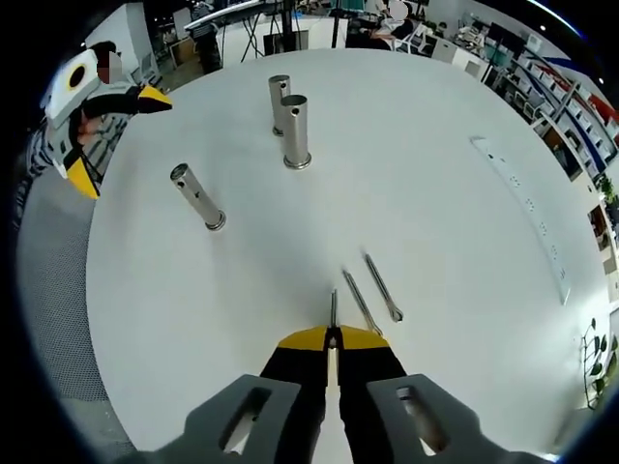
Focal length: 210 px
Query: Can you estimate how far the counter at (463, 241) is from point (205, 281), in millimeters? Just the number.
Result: 218
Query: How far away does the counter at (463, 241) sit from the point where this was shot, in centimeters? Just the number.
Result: 15.4
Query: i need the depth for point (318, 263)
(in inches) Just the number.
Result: 5.6
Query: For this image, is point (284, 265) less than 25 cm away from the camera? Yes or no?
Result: yes
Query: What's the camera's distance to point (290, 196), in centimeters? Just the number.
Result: 16.5
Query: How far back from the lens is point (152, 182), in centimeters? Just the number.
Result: 17.3
